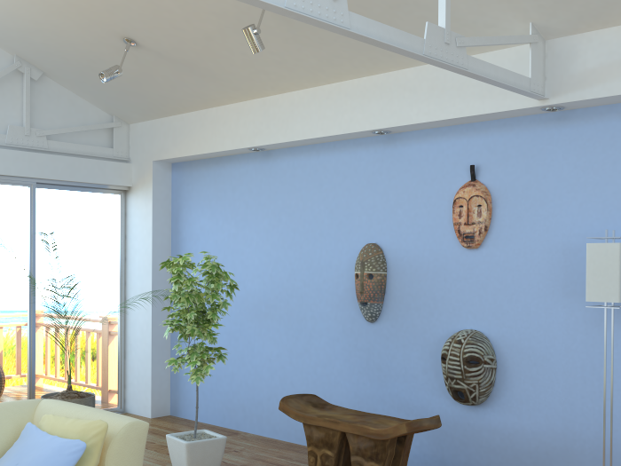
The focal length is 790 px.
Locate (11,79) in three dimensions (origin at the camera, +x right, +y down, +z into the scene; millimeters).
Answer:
(-2356, -1208, 6298)

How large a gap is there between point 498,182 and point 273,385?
7.80 ft

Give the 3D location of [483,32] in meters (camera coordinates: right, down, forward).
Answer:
(0.96, -1.10, 4.38)

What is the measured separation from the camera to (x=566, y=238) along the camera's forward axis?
438 centimetres

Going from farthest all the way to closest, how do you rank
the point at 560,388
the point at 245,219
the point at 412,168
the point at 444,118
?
the point at 245,219, the point at 412,168, the point at 444,118, the point at 560,388

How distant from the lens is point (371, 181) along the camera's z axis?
5.36 metres

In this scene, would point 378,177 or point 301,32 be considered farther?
point 378,177

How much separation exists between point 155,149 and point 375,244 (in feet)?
7.89

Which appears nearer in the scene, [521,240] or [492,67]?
[492,67]

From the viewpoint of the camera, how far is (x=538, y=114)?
14.9ft

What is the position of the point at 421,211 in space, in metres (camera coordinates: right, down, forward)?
(0.72, -0.14, 5.06)

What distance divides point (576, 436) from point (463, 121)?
194cm

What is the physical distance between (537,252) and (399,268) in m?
0.99

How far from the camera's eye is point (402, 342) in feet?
16.8

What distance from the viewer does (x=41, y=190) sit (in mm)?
6472

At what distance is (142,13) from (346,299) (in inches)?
91.6

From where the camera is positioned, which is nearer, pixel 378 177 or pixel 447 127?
pixel 447 127

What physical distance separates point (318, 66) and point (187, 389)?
9.96 ft

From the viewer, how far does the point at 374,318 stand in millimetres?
5263

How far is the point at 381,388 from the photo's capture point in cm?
524

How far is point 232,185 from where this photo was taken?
6342 millimetres

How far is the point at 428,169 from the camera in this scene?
504 cm

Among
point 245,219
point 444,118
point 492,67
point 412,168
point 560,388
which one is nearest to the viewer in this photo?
point 492,67
